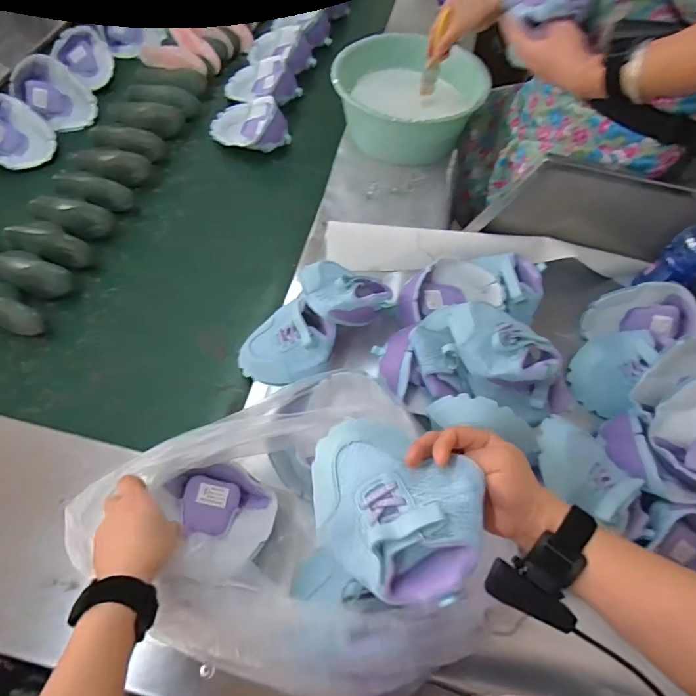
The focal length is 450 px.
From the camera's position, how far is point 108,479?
496mm

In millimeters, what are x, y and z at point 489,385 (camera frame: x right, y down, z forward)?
(188, 49, 602)

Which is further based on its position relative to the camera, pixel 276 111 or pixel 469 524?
pixel 276 111

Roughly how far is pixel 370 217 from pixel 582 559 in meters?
0.674

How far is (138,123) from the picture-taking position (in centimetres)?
96.1

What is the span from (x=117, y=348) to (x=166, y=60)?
752 millimetres

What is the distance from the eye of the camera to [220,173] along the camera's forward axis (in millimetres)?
928

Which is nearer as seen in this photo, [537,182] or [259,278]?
[537,182]

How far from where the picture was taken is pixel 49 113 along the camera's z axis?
0.972 meters

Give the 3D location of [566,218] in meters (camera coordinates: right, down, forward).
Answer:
(0.372, -0.221, 0.770)

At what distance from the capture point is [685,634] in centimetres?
30.1

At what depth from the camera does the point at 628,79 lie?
512 millimetres

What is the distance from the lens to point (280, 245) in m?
0.842

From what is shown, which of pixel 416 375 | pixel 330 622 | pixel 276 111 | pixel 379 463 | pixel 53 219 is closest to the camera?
pixel 379 463

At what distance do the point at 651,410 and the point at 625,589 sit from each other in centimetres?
36.4

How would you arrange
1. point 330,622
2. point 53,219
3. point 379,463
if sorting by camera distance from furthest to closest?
point 53,219 > point 330,622 > point 379,463

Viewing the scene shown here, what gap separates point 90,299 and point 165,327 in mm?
145

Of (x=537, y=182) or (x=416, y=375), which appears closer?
(x=416, y=375)

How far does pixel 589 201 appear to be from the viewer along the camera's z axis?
0.734m

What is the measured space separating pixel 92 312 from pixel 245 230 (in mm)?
303

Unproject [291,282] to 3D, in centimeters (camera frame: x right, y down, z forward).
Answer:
(-10.0, -11.6, 80.1)

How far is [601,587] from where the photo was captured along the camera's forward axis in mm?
338

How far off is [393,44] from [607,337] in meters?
0.789
